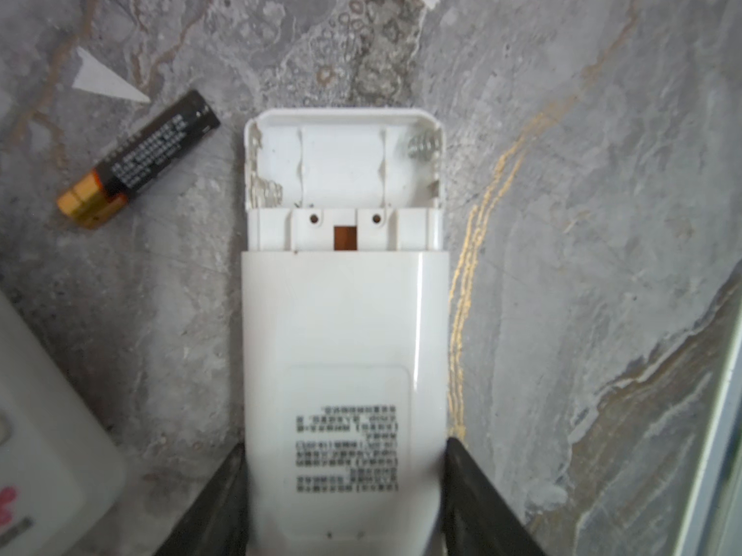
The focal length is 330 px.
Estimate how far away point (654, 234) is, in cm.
11.6
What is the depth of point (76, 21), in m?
0.09
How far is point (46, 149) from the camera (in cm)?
8.6
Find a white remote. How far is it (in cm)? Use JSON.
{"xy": [4, 463], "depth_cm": 6.8}
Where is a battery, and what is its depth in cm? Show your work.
Location: (124, 172)
Edges: (71, 217), (207, 104)
Size in pixels = sqrt((207 - 71)^2 + (217 - 104)^2) = 177 px
Real size ≈ 4.3 cm
Distance from the camera = focal length * real size / size in pixels = 330 * 4.3 / 177 = 8.0 cm
